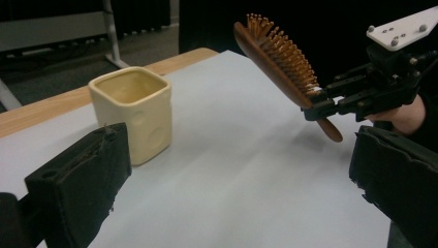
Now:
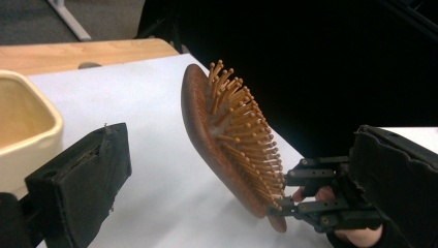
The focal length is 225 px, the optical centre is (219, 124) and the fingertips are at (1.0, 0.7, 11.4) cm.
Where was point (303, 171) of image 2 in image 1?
[338, 82]
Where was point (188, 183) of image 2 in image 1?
[257, 130]
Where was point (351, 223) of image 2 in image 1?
[383, 99]
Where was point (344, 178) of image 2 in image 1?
[371, 74]
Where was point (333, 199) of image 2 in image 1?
[365, 91]
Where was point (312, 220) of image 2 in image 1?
[352, 108]
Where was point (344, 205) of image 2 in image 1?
[375, 91]
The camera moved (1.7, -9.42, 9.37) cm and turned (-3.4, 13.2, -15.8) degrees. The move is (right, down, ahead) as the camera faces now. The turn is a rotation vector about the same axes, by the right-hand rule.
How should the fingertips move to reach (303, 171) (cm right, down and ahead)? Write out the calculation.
Same point in image 1: (338, 82)
Lens distortion: small
Corrected for the turn = (338, 82) rotated by (3.4, -13.2, 15.8) degrees = (287, 97)
Parallax in y = 97 - 171 = -74 px
Pixels from centre = 97 - 124 = -27 px
Depth = (focal length * move down - pixels from centre * move ahead) / parallax = (225 * (-9.42) - (-27) * 9.37) / (-74) = (-2119.5 - (-252.99)) / (-74) = -1866.51 / (-74) = 25.2 cm
Right of the camera = (x - centre x) * depth / focal length = (303 - 219) * 25.2 / 225 = 9.4 cm
Down from the camera = (y - centre y) * depth / focal length = (171 - 124) * 25.2 / 225 = 5.3 cm
Offset = (right, down, depth) - fingertips = (9.4, 5.3, 25.2) - (1.0, 0.7, 11.4) = (8.4, 4.6, 13.8) cm
Is that point where the fingertips would close? no
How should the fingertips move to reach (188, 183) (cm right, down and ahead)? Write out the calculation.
Same point in image 1: (257, 130)
Lens distortion: small
Corrected for the turn = (257, 130) rotated by (3.4, -13.2, 15.8) degrees = (204, 120)
Parallax in y = 120 - 183 = -63 px
Pixels from centre = 120 - 124 = -4 px
Depth = (focal length * move down - pixels from centre * move ahead) / parallax = (225 * (-9.42) - (-4) * 9.37) / (-63) = (-2119.5 - (-37.48)) / (-63) = -2082.02 / (-63) = 33.0 cm
Right of the camera = (x - centre x) * depth / focal length = (188 - 219) * 33.0 / 225 = -4.5 cm
Down from the camera = (y - centre y) * depth / focal length = (183 - 124) * 33.0 / 225 = 8.7 cm
Offset = (right, down, depth) - fingertips = (-4.5, 8.7, 33.0) - (1.0, 0.7, 11.4) = (-5.5, 8.0, 21.6) cm
Is that point where the fingertips would close? no
